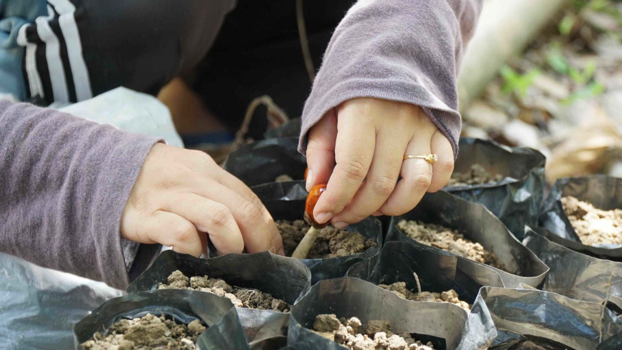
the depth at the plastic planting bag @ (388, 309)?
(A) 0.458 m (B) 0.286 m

(A)

